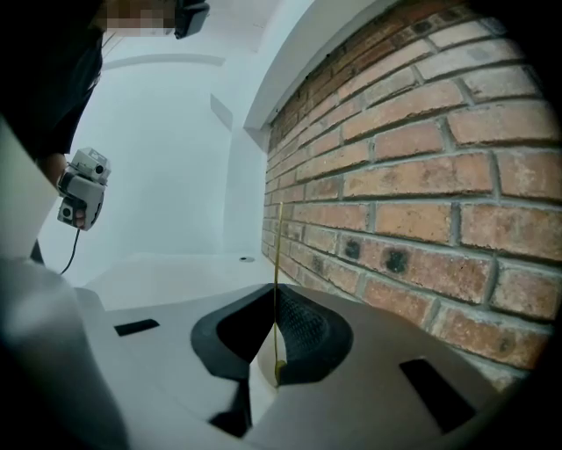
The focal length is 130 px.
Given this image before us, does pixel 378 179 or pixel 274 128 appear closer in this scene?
pixel 378 179

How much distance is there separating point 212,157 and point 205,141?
0.356 feet

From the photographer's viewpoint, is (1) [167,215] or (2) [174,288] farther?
(1) [167,215]

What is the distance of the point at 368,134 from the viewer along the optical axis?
7.36 inches

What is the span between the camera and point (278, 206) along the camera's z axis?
0.512m

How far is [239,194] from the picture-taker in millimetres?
637

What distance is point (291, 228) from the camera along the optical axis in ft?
1.356

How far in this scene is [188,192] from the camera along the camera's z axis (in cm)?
60.0

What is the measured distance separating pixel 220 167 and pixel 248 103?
13.72 inches

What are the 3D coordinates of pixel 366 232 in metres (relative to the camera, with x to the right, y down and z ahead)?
(0.141, 0.018, 0.197)

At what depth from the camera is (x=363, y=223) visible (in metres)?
0.204

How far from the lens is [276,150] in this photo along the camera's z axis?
568 millimetres

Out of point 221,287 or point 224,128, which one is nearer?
point 221,287

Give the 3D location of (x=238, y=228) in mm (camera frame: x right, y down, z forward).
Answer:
(-214, 31, 646)

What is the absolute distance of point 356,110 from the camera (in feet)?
0.658

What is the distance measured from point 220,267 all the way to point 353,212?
1.487 ft

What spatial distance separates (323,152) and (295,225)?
216 mm

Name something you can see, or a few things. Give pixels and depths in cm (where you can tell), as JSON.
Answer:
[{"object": "small round grommet", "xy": [246, 259], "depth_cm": 54.9}, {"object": "brick wall", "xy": [413, 175]}, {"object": "thin golden spoon", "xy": [277, 265]}]
